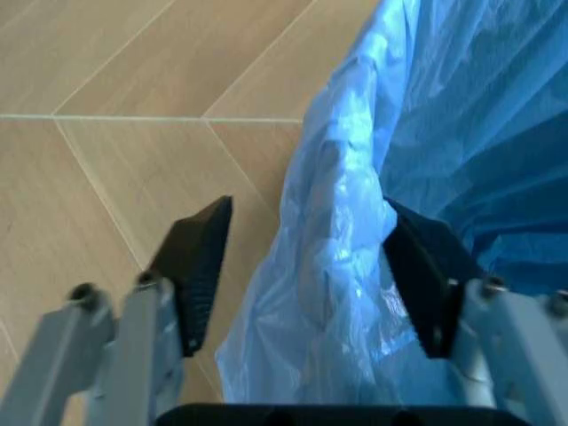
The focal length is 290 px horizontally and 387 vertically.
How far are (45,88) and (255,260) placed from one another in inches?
12.55

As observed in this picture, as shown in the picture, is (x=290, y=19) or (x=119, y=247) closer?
(x=119, y=247)

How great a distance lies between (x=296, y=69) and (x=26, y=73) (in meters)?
0.35

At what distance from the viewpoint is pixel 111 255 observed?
0.32 m

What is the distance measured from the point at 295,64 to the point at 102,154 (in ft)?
0.81

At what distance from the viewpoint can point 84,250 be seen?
31.7cm

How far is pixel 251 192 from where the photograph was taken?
326mm

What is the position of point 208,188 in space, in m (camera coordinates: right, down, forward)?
(-0.085, -0.021, 0.329)

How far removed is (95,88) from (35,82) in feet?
0.26

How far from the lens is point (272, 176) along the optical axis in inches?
12.95

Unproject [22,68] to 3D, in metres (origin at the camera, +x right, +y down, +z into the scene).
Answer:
(-0.337, -0.140, 0.369)

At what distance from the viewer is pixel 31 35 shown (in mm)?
379

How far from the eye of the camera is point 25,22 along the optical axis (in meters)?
0.38

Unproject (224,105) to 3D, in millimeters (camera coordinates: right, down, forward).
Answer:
(-71, -99, 349)

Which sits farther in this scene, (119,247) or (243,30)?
(243,30)

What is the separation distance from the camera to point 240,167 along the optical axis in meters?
0.33

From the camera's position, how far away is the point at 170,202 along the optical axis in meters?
0.33

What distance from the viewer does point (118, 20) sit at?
38.0cm

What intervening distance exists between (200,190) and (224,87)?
0.10 metres

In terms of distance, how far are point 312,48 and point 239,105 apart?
108 mm
